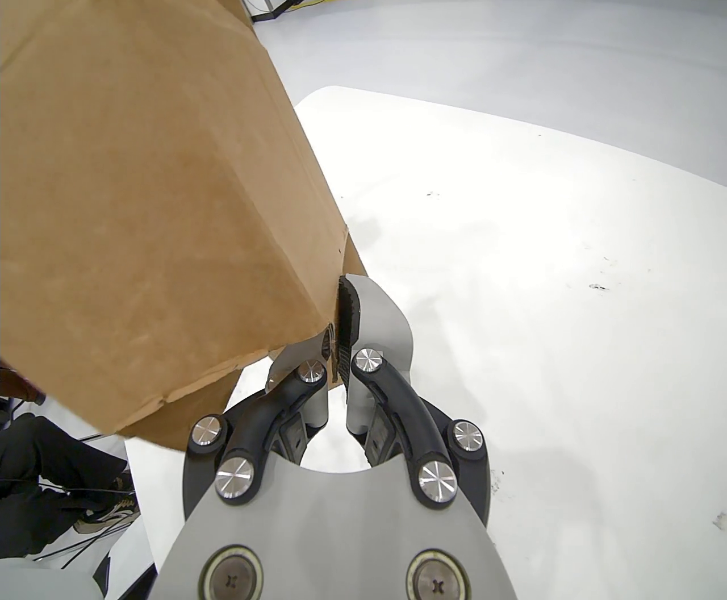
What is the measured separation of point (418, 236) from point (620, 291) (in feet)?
0.576

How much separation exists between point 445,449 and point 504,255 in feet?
0.737

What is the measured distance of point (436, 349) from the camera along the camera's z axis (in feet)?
0.754

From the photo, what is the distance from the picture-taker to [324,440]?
22.9 cm

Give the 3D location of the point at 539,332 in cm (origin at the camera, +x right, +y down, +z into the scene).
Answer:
(14.5, 3.5, 20.5)

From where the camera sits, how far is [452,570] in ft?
0.145

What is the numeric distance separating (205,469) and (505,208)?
301 mm

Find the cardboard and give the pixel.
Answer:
(142, 199)

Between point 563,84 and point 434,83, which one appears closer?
point 563,84

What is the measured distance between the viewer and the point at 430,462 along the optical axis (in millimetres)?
60

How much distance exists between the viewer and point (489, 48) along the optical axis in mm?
1532

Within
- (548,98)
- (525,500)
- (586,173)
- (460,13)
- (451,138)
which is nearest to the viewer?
(525,500)

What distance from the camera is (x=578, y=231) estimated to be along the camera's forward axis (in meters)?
0.227

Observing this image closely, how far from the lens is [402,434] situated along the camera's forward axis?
0.222ft

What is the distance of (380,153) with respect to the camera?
0.373 meters

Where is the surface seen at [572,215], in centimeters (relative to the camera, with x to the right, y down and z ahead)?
(19.9, -6.5, 23.5)

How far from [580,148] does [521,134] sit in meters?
0.064

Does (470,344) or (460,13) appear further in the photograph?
(460,13)
